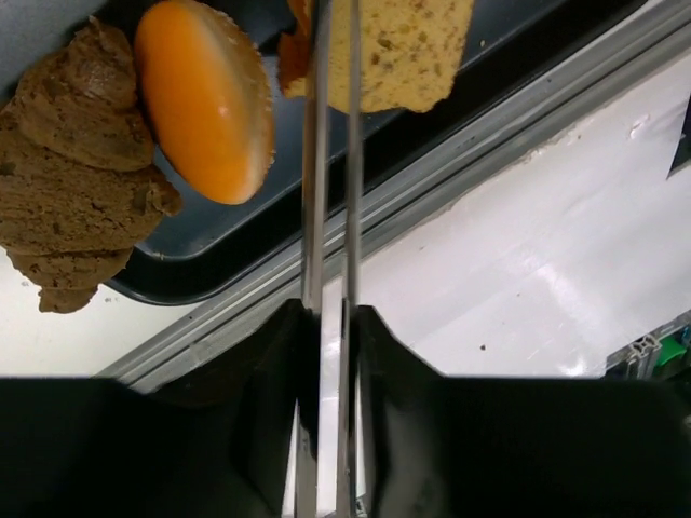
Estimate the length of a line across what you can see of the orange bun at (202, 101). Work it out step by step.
Actual size ≈ 4.9 cm
Opposite edges: (149, 119), (268, 80)
Apparent size = √((268 − 149)² + (119 − 80)²) = 125 px
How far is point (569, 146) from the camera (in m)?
0.295
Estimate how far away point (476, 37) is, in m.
0.221
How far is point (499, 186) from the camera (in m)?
0.299
